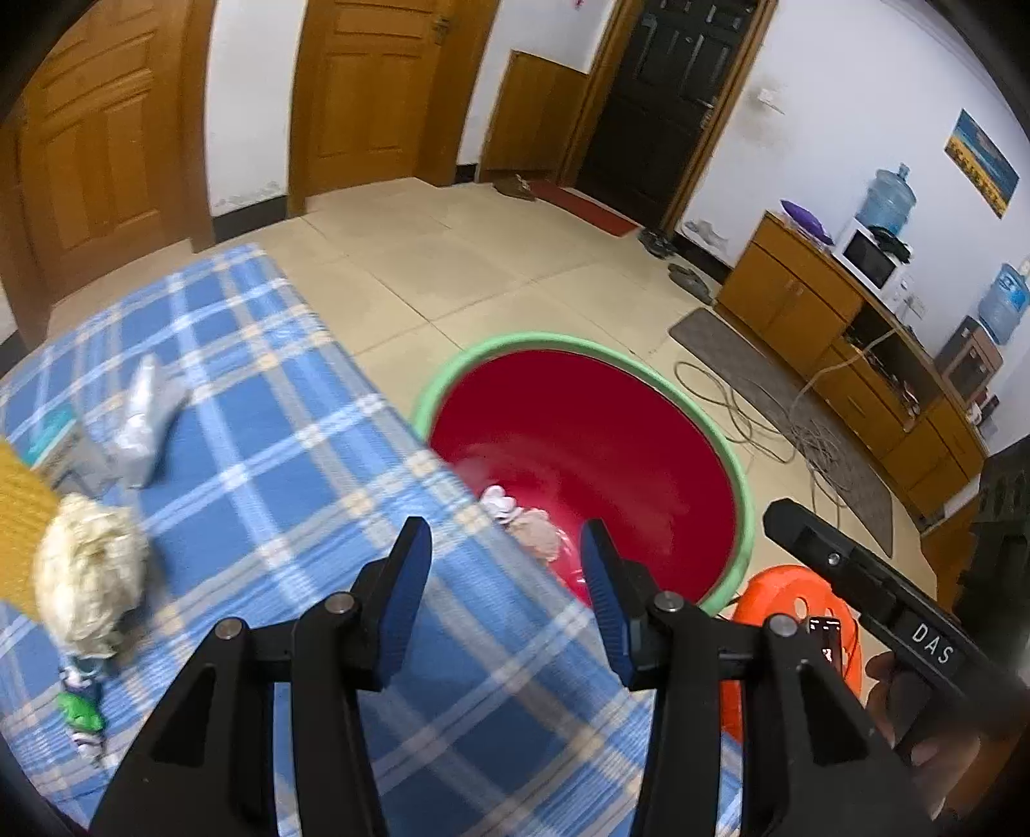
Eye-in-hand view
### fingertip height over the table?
around 5.2 cm

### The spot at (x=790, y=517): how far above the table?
around 7.9 cm

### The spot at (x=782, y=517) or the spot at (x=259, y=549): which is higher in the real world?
the spot at (x=782, y=517)

